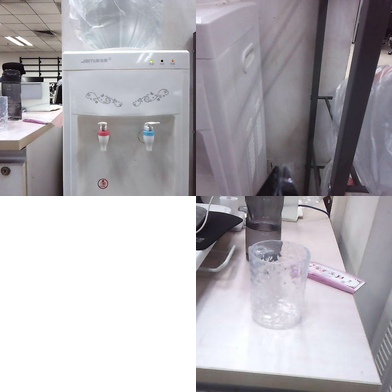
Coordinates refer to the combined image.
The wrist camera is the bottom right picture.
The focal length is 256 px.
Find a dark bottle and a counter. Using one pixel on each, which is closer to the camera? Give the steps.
Dark bottle: at (264, 208), depth ~ 47.4 cm
Counter: at (230, 353), depth ~ 31.5 cm
Comparison: 31.5 < 47.4
Closer to the camera: counter
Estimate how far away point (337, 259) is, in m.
0.56
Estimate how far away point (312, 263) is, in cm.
51.9
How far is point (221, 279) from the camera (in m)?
0.46
